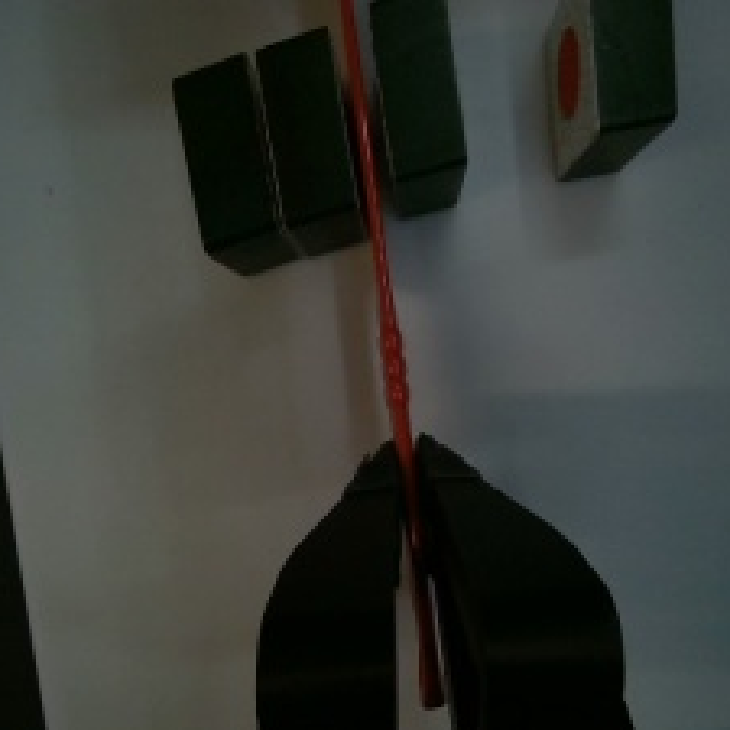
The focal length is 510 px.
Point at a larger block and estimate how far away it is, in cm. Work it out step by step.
Location: (219, 118)
Endpoints: (193, 177), (266, 159)
Size in the image = sqrt((266 - 193)**2 + (177 - 159)**2) = 75 px
Physical size ~ 1.9 cm
Distance from the camera = focal length * physical size / size in the image = 510 * 1.9 / 75 = 12.9 cm
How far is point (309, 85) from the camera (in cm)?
12.6
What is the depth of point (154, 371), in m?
0.172
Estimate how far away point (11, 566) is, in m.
0.179
